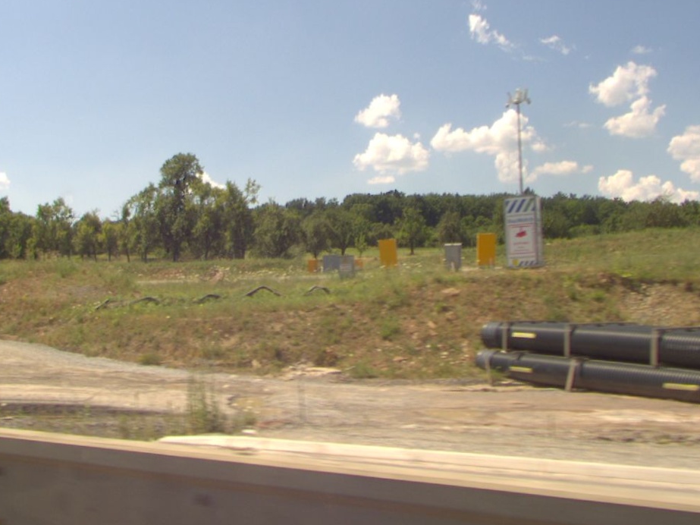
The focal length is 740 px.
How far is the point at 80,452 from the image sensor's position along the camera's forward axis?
319 inches

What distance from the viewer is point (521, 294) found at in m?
25.4

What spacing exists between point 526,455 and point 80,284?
2633cm

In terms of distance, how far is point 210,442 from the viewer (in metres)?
9.23

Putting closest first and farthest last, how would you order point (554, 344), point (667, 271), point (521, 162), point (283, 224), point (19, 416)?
point (19, 416)
point (554, 344)
point (667, 271)
point (521, 162)
point (283, 224)

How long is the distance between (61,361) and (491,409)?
13373 mm

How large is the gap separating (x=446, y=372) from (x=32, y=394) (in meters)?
11.3

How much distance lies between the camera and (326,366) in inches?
896

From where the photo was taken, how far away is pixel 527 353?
66.1 feet

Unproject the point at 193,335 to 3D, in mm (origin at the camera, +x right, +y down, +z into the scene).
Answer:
(-5214, 2342, 24219)

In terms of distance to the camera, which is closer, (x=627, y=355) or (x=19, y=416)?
(x=19, y=416)

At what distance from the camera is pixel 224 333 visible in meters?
24.1

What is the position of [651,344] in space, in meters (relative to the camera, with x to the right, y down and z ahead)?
(6.46, 1.77, 17.41)

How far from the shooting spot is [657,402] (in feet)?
54.9

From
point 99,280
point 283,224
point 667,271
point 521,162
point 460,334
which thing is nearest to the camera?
point 460,334

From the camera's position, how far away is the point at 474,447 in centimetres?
911

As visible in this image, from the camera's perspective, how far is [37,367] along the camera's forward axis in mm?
20454

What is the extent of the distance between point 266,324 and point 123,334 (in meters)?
5.22

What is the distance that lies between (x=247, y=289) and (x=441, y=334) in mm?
10730

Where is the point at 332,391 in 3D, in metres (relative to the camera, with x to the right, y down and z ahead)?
(-0.46, 3.03, 18.15)

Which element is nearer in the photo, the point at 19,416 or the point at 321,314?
the point at 19,416

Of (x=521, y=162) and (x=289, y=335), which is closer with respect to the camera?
(x=289, y=335)

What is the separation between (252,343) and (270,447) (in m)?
14.7
